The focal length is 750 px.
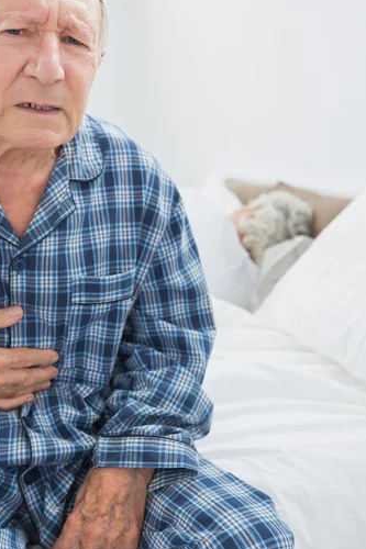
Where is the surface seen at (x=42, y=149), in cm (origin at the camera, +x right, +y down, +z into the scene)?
(-21, -19, 112)

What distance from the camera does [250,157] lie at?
268cm

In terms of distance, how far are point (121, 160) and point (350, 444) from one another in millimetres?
634

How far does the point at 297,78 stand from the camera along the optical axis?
240 centimetres

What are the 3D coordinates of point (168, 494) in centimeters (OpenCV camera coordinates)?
(-2, 32, 109)

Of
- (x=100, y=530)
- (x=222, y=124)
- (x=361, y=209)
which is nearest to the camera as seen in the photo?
(x=100, y=530)

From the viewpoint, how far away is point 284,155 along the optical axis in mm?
2508

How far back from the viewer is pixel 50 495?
3.60 feet

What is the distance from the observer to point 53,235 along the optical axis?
113cm

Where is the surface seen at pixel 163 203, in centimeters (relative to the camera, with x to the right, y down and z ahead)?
(-3, -12, 122)

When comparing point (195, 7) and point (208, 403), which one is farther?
point (195, 7)

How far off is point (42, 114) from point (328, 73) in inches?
56.2

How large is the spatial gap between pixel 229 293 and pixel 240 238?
173 mm

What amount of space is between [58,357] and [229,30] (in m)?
1.87

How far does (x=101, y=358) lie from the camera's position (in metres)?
1.20

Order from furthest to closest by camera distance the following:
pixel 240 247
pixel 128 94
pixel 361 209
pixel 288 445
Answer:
1. pixel 128 94
2. pixel 240 247
3. pixel 361 209
4. pixel 288 445

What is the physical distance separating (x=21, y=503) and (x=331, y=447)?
0.54m

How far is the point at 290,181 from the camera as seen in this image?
8.12 feet

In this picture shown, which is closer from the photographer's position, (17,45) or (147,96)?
(17,45)

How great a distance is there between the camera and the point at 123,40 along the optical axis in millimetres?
3334

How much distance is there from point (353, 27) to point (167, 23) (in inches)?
43.7

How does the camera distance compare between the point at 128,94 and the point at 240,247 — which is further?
the point at 128,94

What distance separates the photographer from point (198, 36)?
2.88m
